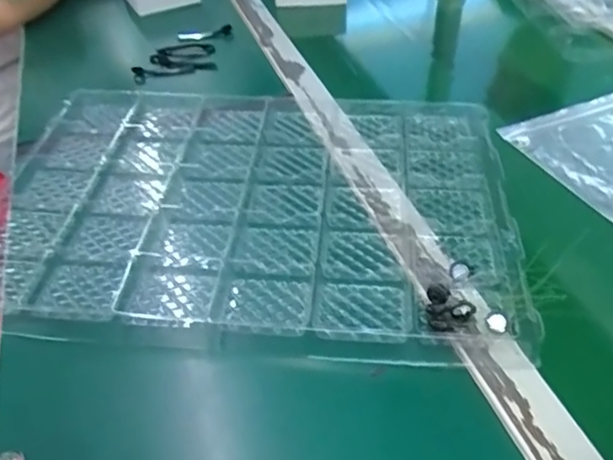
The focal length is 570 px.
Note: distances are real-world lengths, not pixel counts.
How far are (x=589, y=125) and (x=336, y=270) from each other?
1.160ft

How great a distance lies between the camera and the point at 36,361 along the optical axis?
404 millimetres

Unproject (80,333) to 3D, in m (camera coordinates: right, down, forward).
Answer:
(-0.163, 0.074, 0.409)

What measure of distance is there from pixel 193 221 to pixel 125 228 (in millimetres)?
58

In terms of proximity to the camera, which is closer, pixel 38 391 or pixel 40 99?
pixel 38 391

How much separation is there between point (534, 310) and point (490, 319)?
29 millimetres

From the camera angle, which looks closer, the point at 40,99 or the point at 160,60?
the point at 160,60

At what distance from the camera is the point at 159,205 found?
19.78 inches

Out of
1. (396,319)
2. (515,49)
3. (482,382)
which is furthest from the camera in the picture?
(515,49)

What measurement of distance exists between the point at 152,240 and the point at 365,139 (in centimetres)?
24.3

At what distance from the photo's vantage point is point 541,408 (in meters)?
0.357

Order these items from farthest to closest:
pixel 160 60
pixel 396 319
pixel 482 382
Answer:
pixel 160 60
pixel 396 319
pixel 482 382

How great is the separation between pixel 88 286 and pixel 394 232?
0.818ft

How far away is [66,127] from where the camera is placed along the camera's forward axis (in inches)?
23.75

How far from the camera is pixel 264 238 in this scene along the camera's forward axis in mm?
476

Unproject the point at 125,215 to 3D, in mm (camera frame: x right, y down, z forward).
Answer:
(-159, -13, 501)

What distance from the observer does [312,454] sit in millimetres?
337

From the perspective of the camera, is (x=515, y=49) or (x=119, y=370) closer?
(x=119, y=370)

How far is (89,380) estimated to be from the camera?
390mm

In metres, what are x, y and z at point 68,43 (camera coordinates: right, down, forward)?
(-0.357, -0.280, 0.853)

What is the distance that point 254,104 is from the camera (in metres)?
0.625

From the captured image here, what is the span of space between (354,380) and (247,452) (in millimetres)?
81

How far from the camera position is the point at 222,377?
0.382m
